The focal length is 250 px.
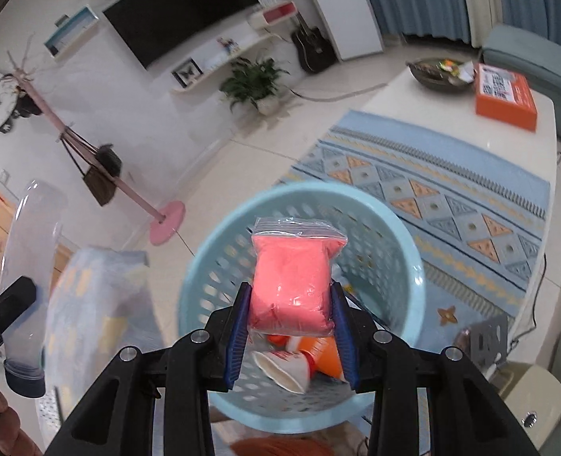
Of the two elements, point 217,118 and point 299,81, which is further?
point 299,81

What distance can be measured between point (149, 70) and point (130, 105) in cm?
27.4

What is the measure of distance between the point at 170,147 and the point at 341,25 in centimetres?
183.2

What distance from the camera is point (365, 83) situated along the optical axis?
62.31 inches

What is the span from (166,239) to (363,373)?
64.93 inches

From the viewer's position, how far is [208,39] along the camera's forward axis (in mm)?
1377

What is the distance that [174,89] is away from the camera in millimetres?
1432

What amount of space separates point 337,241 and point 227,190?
145.0 centimetres

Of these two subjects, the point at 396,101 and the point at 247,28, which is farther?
the point at 247,28

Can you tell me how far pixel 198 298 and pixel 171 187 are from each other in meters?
1.714

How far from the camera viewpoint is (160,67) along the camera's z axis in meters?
1.289

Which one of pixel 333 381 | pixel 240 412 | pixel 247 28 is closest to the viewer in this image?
pixel 240 412

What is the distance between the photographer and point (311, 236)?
133mm

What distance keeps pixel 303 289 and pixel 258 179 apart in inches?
53.70

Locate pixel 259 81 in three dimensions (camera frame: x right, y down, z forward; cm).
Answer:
(-16.3, -107.3, 156.5)

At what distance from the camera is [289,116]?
5.579ft

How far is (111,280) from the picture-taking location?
0.231 m

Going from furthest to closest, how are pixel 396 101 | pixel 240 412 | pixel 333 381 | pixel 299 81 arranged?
1. pixel 299 81
2. pixel 396 101
3. pixel 333 381
4. pixel 240 412

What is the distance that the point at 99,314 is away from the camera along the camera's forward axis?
0.679ft

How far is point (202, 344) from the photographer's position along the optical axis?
0.072 metres

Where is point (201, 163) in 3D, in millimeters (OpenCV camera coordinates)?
(-629, -510, 1838)

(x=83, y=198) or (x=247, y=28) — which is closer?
(x=83, y=198)

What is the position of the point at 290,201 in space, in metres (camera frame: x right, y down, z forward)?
(0.012, -0.032, 0.300)
